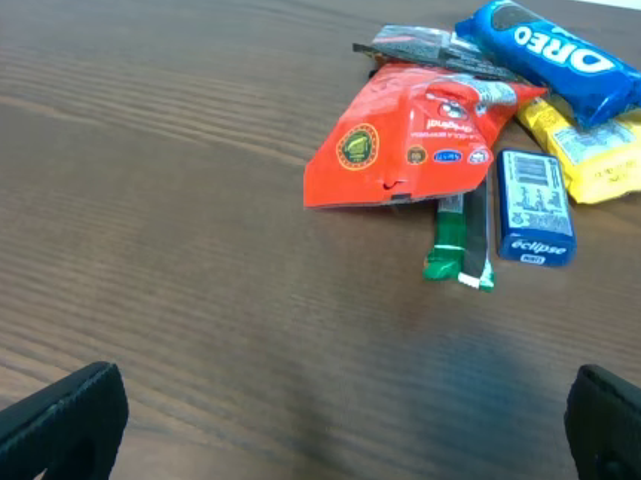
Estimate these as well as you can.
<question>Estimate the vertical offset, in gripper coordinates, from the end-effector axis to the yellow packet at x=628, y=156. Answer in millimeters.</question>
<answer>Move 24 millimeters down.</answer>
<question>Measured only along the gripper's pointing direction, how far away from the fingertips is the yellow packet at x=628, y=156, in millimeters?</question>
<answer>Roughly 214 millimeters ahead of the tips.</answer>
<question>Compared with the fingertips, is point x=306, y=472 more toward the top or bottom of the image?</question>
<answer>Point x=306, y=472 is closer to the bottom edge than the fingertips.</answer>
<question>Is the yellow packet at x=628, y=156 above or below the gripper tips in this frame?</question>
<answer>In the frame, the yellow packet at x=628, y=156 is above the gripper tips.</answer>
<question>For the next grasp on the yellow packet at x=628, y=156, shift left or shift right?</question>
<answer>Looks like right.</answer>
